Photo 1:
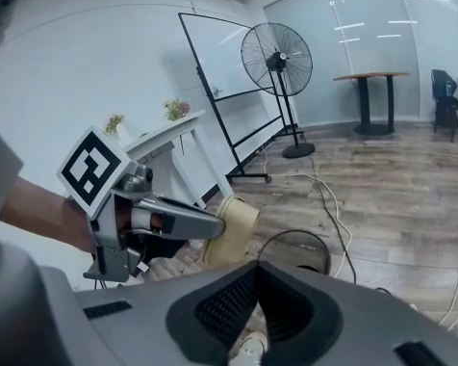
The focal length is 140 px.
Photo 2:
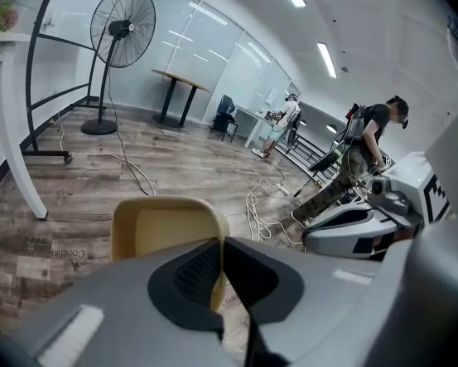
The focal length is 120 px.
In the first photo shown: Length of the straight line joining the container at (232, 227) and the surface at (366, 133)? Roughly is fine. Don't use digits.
two hundred twenty centimetres
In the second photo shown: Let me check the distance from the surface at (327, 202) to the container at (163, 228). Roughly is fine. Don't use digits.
one hundred forty-eight centimetres
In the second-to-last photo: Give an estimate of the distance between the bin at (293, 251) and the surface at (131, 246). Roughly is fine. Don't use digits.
seventy-three centimetres
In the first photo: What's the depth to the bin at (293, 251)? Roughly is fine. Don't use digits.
sixty-six centimetres
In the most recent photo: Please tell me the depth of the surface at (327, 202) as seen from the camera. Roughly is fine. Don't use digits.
one hundred twelve centimetres
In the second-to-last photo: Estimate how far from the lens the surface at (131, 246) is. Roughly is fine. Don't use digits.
fifteen centimetres
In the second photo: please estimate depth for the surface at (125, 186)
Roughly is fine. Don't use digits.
sixty-seven centimetres
